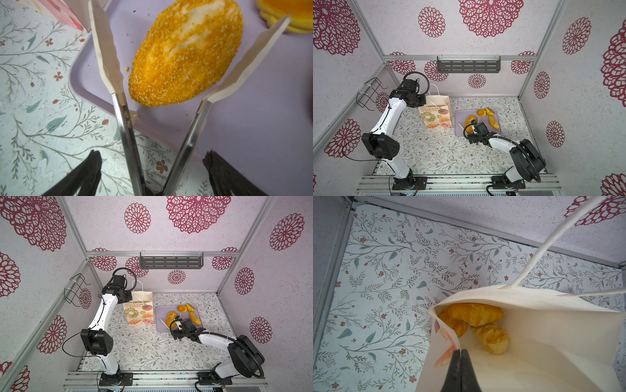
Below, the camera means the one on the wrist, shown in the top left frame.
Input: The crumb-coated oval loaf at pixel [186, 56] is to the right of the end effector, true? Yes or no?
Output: Yes.
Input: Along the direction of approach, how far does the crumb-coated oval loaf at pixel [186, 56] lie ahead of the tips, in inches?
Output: 1.5
